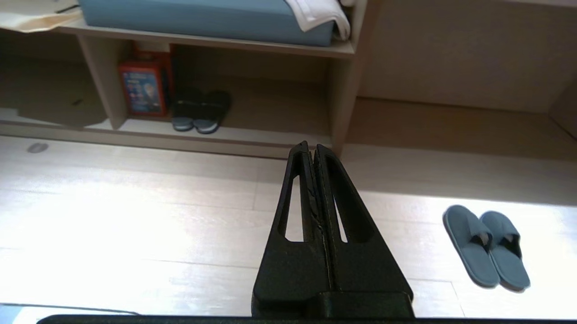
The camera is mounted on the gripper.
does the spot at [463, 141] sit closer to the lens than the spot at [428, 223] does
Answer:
no
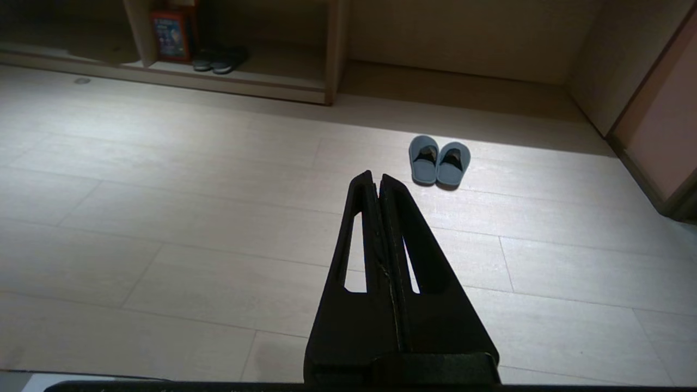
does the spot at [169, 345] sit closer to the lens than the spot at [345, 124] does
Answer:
yes
